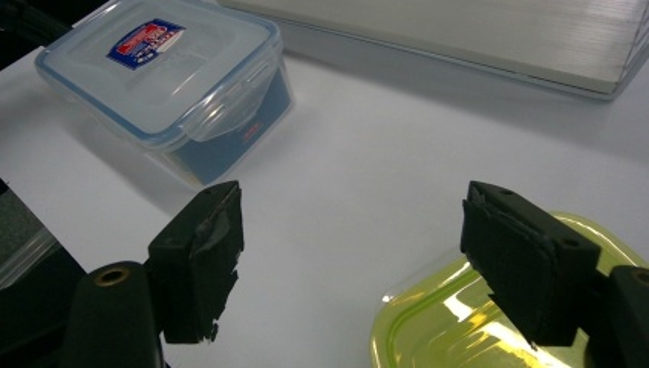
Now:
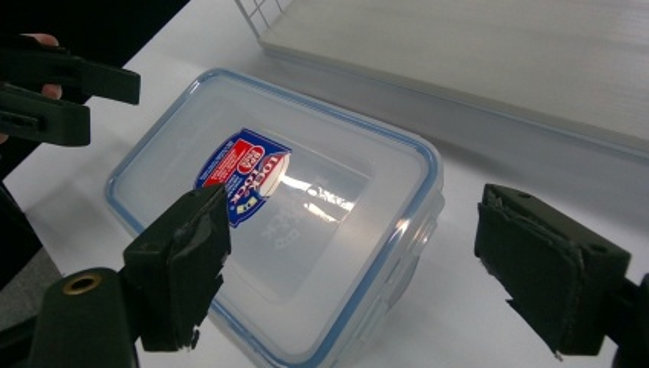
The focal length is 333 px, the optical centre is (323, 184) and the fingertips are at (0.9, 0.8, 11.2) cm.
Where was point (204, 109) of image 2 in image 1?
[128, 10]
